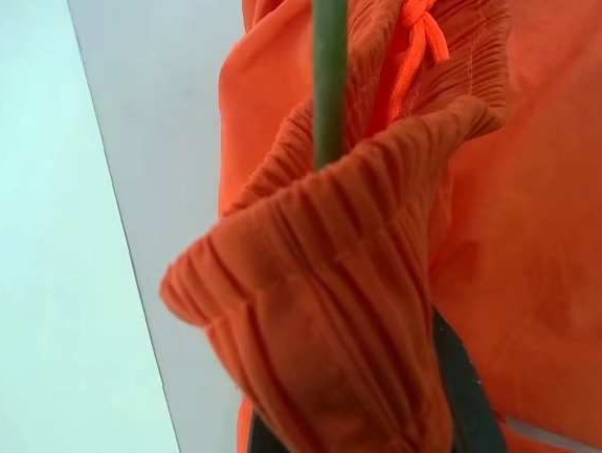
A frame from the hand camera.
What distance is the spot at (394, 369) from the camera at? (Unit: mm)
72
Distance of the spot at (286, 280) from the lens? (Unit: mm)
75
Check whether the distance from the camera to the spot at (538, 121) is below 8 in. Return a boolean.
true
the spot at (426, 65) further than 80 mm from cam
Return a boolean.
true
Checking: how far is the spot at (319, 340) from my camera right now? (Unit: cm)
7.2
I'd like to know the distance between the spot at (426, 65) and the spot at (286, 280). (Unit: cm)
6.5
